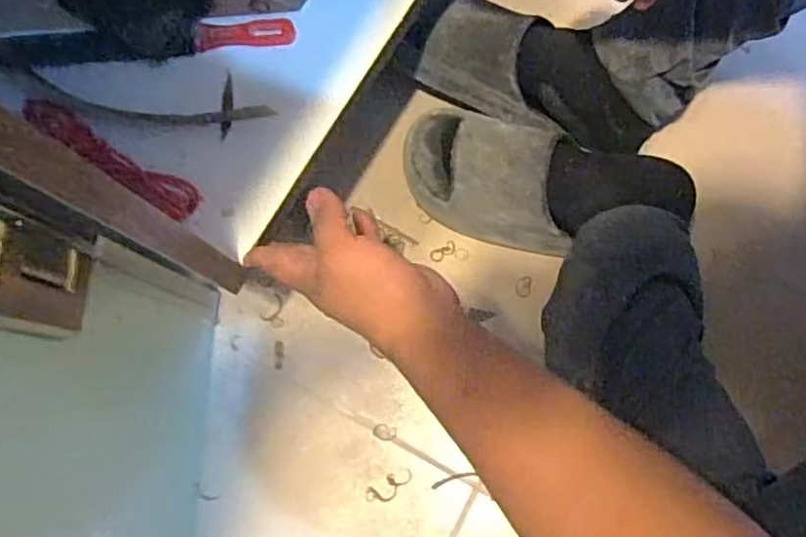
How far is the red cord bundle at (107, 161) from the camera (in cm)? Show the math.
Opposite edges: (23, 102), (196, 210)
Physical size ≈ 15.3 cm
Size in pixels = √((196 − 23)² + (210 − 102)²) = 204 px
Focal length ≈ 650 px
Depth = focal length × physical size ÷ size in pixels = 650 × 15.3 ÷ 204 = 48.8 cm
